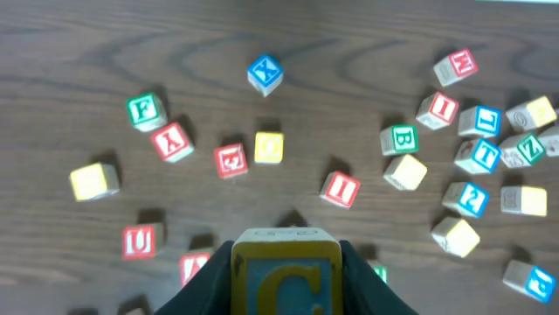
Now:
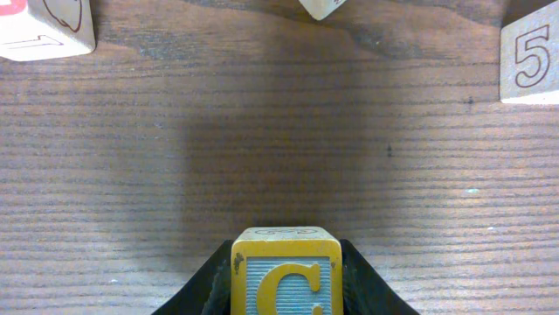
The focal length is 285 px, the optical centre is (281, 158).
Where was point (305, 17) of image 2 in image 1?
hidden
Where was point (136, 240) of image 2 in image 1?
out of view
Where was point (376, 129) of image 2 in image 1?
hidden
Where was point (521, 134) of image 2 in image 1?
hidden
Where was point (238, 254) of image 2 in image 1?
moved
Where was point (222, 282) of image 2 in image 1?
on the gripper
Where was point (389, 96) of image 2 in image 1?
hidden
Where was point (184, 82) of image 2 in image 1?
hidden
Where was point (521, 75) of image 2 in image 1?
hidden
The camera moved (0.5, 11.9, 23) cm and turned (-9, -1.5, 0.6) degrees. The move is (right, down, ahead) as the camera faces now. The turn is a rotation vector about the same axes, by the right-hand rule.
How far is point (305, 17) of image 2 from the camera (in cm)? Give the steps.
Same point in image 1: hidden, so can't triangulate
Depth by eye ≈ 10.7 cm
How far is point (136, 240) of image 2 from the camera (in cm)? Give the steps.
Same point in image 1: out of view, so can't triangulate
Depth by eye ≈ 10.7 cm
